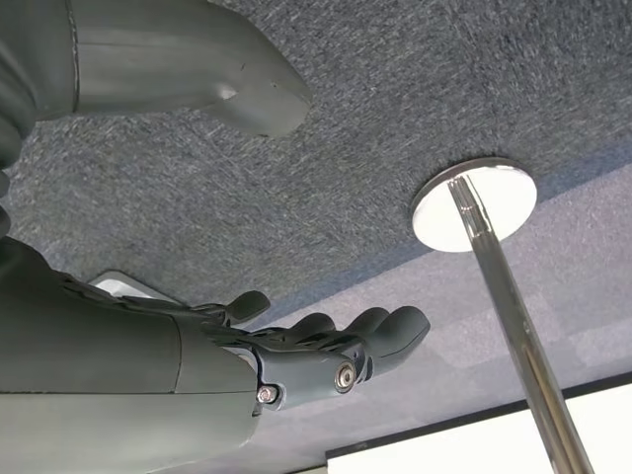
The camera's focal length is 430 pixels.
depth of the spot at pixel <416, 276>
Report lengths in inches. Somewhere near 49.5in.
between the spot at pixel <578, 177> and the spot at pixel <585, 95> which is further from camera Farther: the spot at pixel <578, 177>
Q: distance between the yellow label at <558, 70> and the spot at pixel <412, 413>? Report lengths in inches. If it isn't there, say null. null
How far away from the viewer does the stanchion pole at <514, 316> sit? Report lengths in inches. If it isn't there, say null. Its depth is about 31.8in.
